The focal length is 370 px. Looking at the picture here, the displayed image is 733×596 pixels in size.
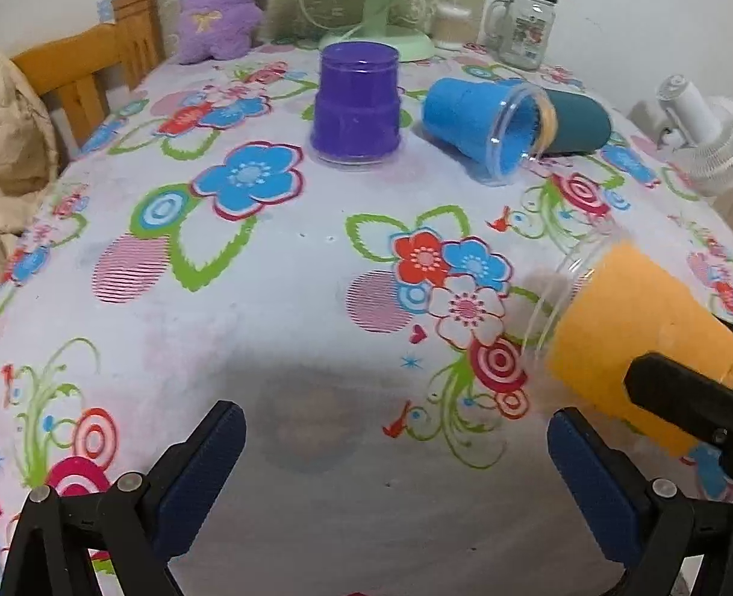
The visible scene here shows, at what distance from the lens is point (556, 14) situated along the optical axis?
0.48 m

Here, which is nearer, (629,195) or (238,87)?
(629,195)

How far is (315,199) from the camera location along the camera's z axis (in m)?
0.23

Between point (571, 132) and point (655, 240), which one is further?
point (571, 132)

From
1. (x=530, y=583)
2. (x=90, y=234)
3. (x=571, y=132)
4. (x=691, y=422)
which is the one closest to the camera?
(x=691, y=422)

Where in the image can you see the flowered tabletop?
[282,299]

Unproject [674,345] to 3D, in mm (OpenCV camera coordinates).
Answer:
(102, 16, 91)

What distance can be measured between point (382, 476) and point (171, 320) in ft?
0.42

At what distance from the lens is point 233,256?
0.20 meters

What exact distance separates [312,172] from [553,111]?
0.645 feet

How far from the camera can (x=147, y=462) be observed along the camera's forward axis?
0.426 ft

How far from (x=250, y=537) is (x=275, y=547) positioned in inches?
0.41

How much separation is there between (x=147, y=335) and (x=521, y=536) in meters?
0.20

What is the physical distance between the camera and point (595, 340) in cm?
11.0

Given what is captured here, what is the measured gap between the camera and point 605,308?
10.8 cm

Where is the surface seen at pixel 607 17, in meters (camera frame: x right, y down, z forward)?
(0.475, -0.578, 0.466)

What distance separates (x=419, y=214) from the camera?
0.23 metres

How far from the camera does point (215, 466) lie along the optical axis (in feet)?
0.29
